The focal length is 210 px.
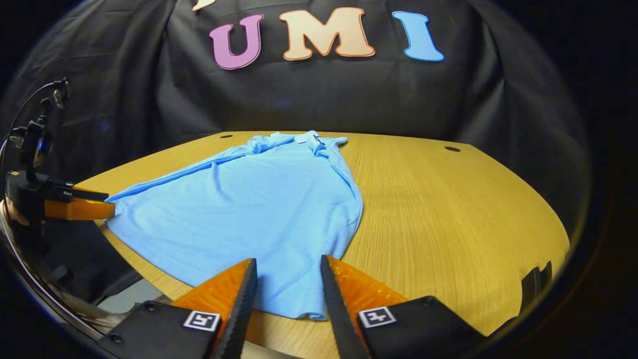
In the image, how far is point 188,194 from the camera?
28.1cm

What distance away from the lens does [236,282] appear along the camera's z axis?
100mm

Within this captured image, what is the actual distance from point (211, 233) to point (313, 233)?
0.117 m

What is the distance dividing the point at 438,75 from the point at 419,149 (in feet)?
1.265

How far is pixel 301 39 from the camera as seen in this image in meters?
0.611

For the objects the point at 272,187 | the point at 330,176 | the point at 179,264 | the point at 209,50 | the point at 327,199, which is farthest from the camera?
the point at 209,50

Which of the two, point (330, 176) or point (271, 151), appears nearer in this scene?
point (330, 176)

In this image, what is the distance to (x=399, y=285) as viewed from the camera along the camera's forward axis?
13.6 centimetres

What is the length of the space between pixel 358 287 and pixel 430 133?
76.8 centimetres

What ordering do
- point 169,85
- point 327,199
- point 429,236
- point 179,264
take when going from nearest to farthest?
point 179,264
point 429,236
point 327,199
point 169,85

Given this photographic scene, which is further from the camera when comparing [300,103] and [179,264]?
[300,103]

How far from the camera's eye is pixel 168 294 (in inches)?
4.15

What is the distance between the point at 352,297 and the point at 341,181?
254mm

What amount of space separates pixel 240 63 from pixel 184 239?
2.743 feet

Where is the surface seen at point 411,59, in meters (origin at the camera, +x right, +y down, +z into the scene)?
(0.377, -0.503, 0.558)

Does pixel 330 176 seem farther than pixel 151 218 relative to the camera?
Yes

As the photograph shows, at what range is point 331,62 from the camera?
0.646 metres

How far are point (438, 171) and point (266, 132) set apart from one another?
2.290 feet

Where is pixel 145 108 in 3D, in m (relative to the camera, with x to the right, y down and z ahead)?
(-0.877, -0.431, 0.671)

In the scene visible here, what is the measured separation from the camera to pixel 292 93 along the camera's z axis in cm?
74.0

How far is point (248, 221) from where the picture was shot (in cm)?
22.7

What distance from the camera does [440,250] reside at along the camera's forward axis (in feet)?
0.554

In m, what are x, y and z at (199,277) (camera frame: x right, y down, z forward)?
(-0.103, 0.102, 0.135)
